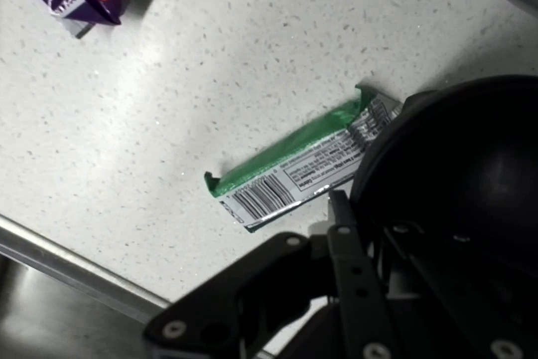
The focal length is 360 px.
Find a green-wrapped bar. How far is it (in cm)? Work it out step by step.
Pixel: (293, 160)
Endpoints: (223, 207), (401, 104)
Apparent size = √((401 - 223)² + (207 - 104)²) = 206 px
Actual size ≈ 12.6 cm
Depth = focal length × actual size / apparent size = 360 × 12.6 / 206 = 22.0 cm
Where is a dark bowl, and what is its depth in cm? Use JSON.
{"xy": [492, 164], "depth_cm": 17.7}
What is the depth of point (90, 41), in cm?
21.5
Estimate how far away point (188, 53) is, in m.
0.212
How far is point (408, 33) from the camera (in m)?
0.192
